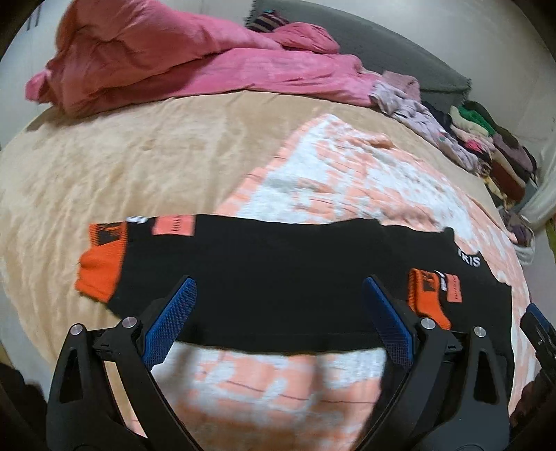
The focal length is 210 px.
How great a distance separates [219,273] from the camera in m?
0.181

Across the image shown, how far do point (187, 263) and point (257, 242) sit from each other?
0.236 ft

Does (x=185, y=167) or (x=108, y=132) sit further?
(x=108, y=132)

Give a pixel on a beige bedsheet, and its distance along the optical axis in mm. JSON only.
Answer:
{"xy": [104, 166], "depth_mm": 246}

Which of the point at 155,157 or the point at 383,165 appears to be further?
the point at 383,165

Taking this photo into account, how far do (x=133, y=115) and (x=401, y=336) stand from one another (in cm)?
55.7

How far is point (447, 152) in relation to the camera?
2.324 feet

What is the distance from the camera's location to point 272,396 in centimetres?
12.9

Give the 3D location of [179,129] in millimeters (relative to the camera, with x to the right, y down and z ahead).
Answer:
(-184, -173, 344)

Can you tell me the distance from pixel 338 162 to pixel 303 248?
0.220m

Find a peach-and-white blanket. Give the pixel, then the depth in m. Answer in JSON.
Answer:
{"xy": [347, 173], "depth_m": 0.355}

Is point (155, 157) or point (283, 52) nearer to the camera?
point (155, 157)

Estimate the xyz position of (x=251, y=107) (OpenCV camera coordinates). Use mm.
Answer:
(-65, -287, 480)

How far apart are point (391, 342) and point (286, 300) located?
4.61 inches

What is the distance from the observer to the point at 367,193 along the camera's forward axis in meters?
0.316

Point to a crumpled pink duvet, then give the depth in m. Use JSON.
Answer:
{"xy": [166, 59], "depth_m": 0.361}

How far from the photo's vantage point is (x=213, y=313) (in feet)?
0.515

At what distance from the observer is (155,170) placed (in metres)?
0.263

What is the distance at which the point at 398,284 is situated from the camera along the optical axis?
0.687ft

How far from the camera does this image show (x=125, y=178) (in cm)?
24.2
